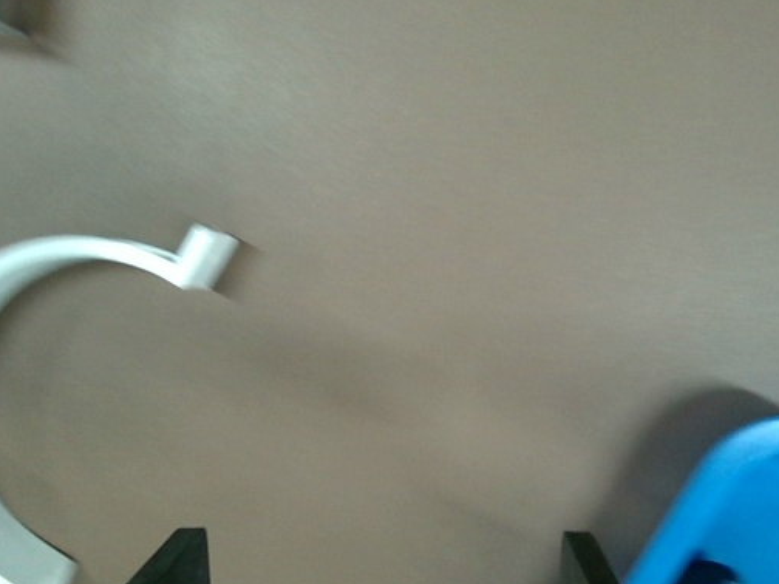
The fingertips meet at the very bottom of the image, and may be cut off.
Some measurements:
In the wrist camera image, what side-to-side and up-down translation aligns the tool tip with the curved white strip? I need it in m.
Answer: left by 0.162 and down by 0.052
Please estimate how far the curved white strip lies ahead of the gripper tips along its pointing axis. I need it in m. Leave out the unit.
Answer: 0.095
